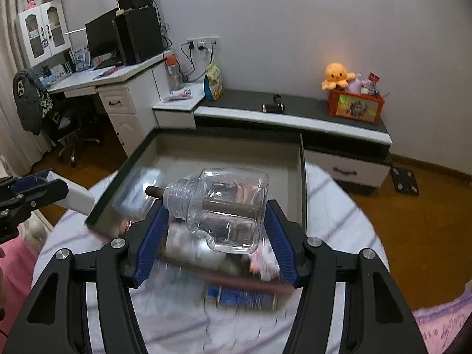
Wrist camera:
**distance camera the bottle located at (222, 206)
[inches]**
4.1 in or so.

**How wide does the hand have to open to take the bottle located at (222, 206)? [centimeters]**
Looks like 5.8 cm.

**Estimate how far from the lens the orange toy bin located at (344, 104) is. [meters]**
Its depth is about 0.922 m.

